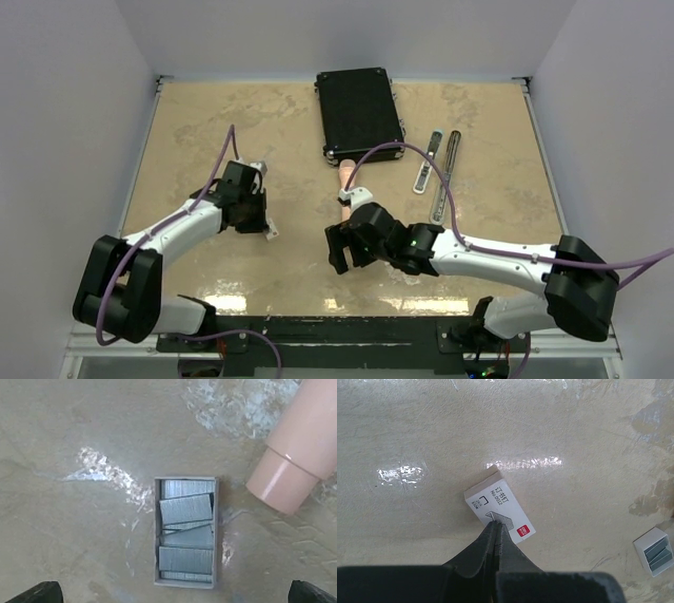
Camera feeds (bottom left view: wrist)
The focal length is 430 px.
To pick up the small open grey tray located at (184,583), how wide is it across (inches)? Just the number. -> 1.2
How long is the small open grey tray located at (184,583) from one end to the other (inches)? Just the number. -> 2.1
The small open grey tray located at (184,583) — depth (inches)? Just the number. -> 8.2
